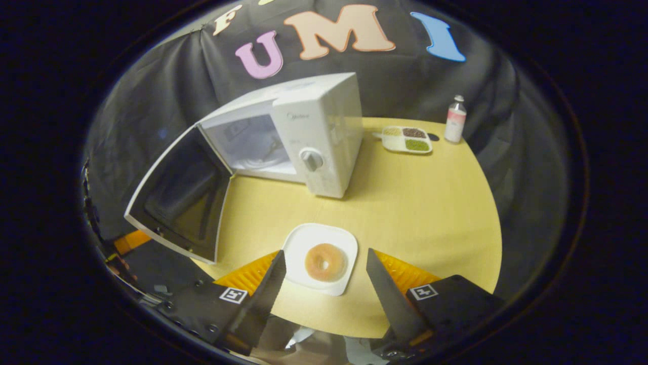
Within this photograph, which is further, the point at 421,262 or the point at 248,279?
the point at 421,262

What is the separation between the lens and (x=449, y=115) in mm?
329

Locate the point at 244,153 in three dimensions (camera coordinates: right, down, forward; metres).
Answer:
(-0.273, -0.129, 0.498)

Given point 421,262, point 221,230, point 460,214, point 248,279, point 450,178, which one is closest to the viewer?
point 248,279

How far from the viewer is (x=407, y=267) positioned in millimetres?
103

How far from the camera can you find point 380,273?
0.104 m

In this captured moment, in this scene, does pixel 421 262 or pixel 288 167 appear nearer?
pixel 421 262

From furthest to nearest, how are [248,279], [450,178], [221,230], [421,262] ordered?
[221,230], [450,178], [421,262], [248,279]

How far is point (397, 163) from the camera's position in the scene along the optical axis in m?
0.389

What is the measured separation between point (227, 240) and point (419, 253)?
42.9 cm

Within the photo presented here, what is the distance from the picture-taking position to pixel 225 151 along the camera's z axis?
43.9cm

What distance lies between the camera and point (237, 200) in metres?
0.430

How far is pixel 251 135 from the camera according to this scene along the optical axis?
20.58 inches

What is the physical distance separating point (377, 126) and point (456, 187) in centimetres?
37.1

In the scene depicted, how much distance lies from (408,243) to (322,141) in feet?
0.807

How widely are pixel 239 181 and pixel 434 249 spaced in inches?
22.60

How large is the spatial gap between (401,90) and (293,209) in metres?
0.584

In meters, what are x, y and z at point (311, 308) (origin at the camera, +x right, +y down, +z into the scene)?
(-0.022, 0.237, 0.202)

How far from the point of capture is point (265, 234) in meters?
0.331

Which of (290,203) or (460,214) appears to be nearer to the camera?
(460,214)

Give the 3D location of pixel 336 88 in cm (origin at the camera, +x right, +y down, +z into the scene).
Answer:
(2.0, -17.7, 21.4)

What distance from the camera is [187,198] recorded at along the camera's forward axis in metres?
0.319
